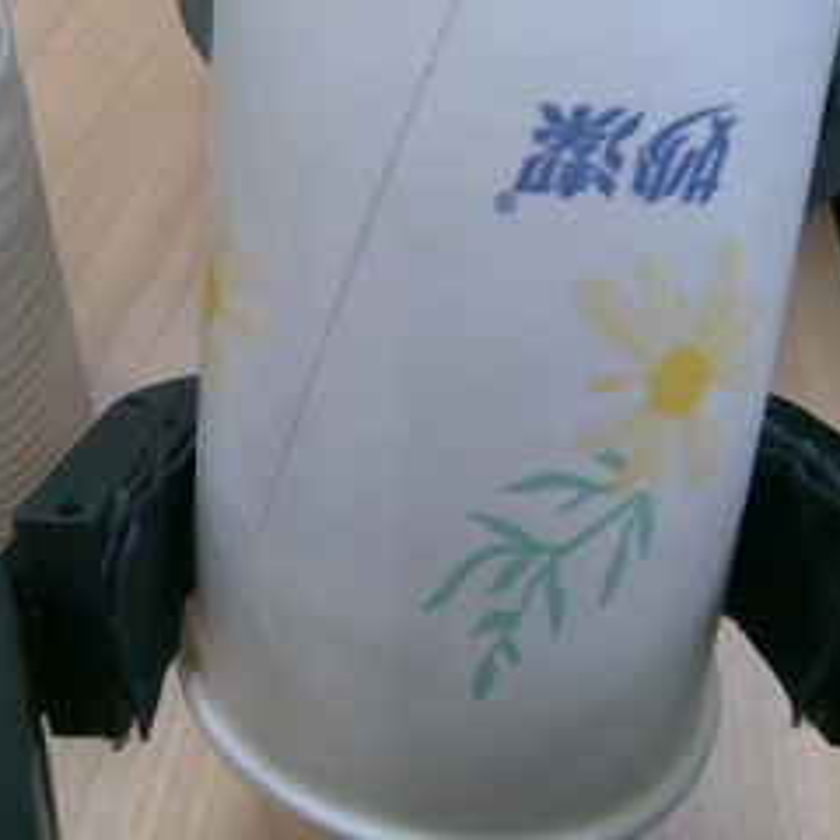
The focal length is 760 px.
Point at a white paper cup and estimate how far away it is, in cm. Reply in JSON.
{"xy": [509, 173], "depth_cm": 5.7}
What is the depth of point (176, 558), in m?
0.09
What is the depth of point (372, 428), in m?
0.07
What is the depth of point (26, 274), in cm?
13.3
